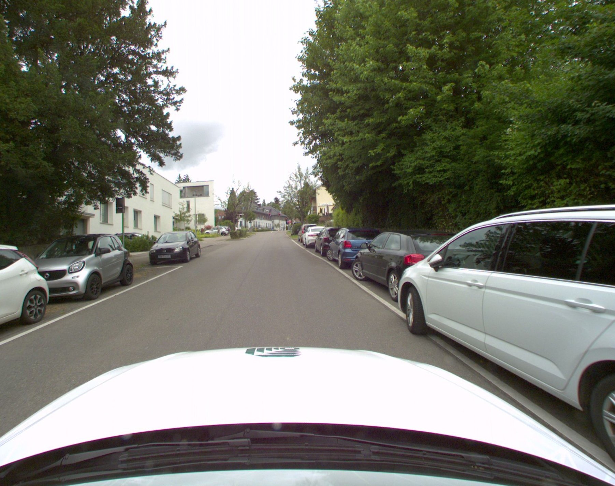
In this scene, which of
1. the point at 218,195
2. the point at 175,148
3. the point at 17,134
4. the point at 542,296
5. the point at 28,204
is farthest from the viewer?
the point at 218,195

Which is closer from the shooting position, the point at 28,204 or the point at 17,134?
the point at 17,134

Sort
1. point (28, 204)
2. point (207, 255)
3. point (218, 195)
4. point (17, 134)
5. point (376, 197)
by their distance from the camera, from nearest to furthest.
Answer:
1. point (17, 134)
2. point (28, 204)
3. point (207, 255)
4. point (376, 197)
5. point (218, 195)

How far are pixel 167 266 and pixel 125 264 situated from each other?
389 cm

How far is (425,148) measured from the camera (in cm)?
1115

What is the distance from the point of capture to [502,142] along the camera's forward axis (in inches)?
356

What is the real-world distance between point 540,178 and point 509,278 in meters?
6.06

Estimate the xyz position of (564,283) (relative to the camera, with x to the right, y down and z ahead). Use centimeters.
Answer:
(183, 28, 268)

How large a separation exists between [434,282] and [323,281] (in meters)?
5.07

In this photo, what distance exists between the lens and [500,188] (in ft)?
32.0

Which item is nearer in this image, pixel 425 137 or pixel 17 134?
pixel 17 134

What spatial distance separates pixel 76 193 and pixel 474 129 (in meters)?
15.2

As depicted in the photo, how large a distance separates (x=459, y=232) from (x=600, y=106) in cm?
405

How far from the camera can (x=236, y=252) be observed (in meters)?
18.3

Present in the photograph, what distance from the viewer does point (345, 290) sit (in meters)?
7.96

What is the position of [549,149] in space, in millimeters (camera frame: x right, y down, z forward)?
(4760, -1875, 7162)

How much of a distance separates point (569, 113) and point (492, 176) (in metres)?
3.11

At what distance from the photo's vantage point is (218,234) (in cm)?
5167

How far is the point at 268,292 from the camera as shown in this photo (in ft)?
24.8

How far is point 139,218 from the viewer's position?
32.1 metres

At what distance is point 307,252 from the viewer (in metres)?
18.2

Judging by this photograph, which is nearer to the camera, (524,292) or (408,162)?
(524,292)

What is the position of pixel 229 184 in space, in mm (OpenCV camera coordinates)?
(-9288, -6695, 37318)
